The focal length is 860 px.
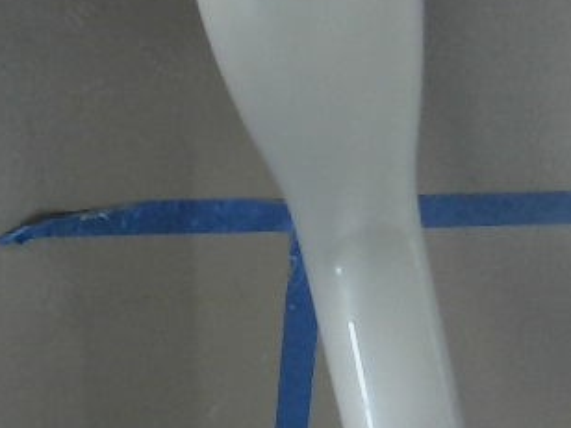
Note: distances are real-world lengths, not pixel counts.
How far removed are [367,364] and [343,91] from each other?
0.160 ft

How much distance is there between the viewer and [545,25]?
0.204 meters

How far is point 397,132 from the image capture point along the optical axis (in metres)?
0.151

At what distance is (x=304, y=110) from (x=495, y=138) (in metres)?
0.084

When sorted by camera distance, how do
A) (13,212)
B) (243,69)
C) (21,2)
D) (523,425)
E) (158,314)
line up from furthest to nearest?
(523,425)
(158,314)
(13,212)
(21,2)
(243,69)

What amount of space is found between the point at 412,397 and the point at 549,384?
116 mm

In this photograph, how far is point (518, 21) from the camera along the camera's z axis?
0.663ft

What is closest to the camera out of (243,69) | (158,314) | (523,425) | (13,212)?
(243,69)

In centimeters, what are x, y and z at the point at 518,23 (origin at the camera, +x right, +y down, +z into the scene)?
(5.4, -4.4, 20.2)

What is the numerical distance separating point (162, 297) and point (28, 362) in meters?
0.041

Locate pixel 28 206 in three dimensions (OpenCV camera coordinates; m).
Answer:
(-0.062, -0.002, 0.206)

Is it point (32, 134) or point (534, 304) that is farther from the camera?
point (534, 304)

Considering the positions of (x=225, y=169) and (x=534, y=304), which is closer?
(x=225, y=169)

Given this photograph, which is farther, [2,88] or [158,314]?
[158,314]

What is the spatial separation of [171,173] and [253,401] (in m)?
0.077

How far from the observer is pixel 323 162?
148mm

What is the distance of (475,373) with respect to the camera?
9.98 inches

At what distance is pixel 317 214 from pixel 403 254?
0.018m

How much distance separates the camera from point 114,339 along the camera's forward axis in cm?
22.9

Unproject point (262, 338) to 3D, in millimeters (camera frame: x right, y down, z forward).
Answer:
(-6, 34, 236)

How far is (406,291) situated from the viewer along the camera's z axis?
156 millimetres

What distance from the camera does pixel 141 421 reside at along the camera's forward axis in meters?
0.244

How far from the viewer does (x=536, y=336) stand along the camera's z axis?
250 millimetres
